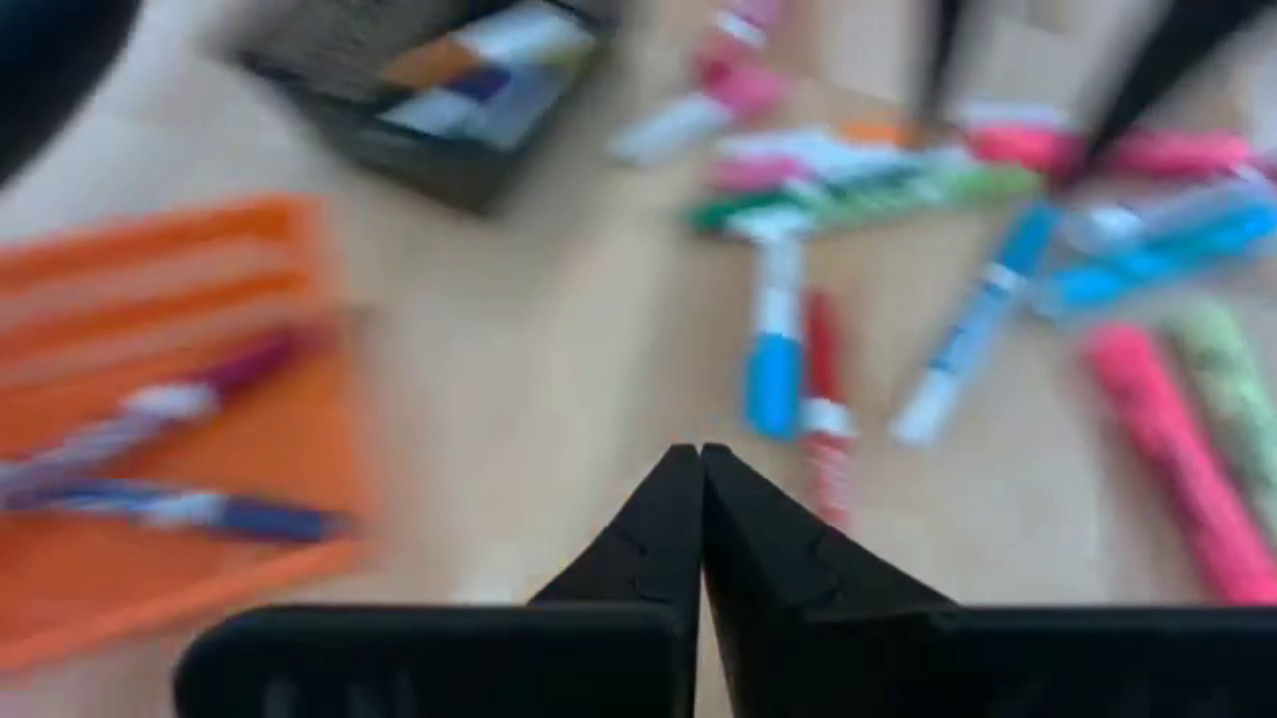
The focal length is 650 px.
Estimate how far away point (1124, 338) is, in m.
0.241
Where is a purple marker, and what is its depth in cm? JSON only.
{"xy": [166, 405], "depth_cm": 20.0}
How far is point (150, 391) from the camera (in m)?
0.218
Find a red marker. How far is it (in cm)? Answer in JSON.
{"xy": [827, 415], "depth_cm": 22.5}
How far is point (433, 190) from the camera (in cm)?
25.6
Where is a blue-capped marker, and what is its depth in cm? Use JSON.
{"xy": [1008, 272], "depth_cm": 25.9}
